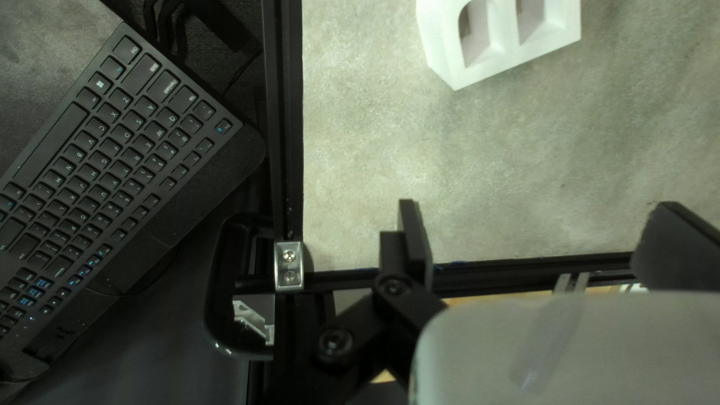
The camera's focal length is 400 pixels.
What's farther from the viewpoint: pixel (612, 156) or pixel (87, 53)?
Answer: pixel (87, 53)
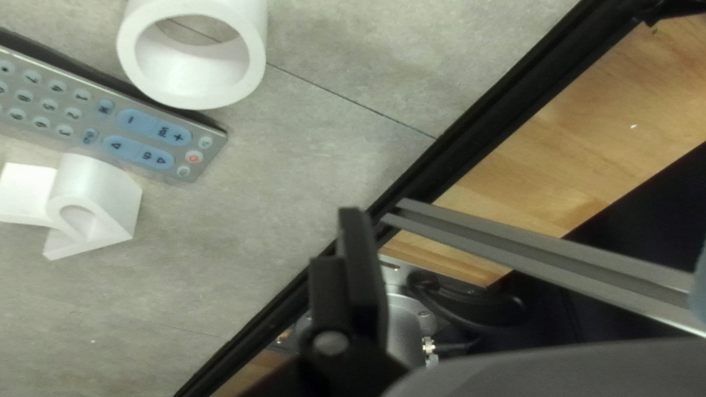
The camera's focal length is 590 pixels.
What's farther from the viewpoint: pixel (581, 173) or pixel (599, 258)?
Answer: pixel (581, 173)
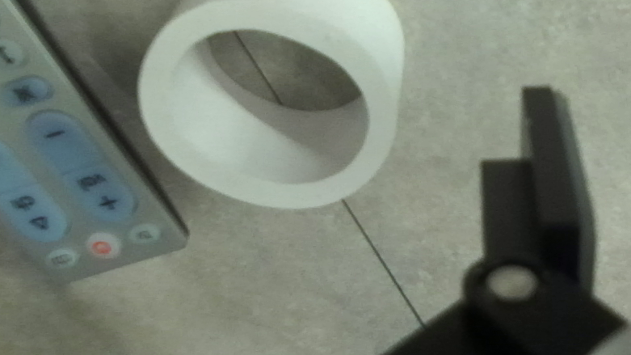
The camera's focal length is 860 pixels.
What's farther from the viewpoint: pixel (142, 285) or pixel (617, 210)?
Answer: pixel (142, 285)
